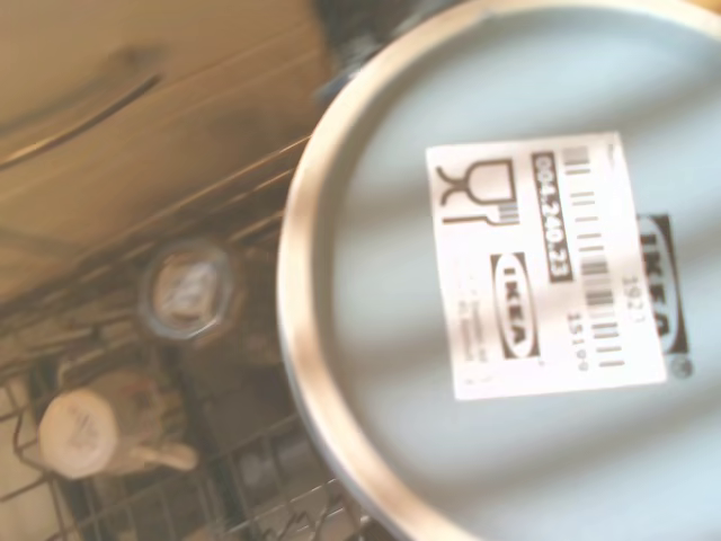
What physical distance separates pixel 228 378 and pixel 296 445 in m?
0.078

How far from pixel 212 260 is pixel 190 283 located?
19 millimetres

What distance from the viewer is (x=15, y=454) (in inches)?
22.69

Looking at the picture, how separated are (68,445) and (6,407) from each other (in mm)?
141

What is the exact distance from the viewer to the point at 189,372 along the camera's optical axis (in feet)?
1.805

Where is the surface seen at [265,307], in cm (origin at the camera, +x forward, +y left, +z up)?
(43.7, 6.8, -2.1)

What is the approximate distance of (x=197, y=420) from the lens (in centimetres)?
54.8

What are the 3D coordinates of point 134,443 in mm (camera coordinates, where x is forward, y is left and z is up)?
(486, 168, -121)

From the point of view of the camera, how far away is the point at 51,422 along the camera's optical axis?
47.6 cm

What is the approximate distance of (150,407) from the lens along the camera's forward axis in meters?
0.504

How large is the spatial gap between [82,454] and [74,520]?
145 mm

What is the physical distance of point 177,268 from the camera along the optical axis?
0.409 metres

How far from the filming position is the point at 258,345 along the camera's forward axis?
46.1 centimetres

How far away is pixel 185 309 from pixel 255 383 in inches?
6.27

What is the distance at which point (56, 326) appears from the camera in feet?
1.785

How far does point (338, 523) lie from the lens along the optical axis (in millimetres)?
532

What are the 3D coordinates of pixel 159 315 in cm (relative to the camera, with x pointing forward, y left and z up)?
(41.0, 12.8, -2.5)
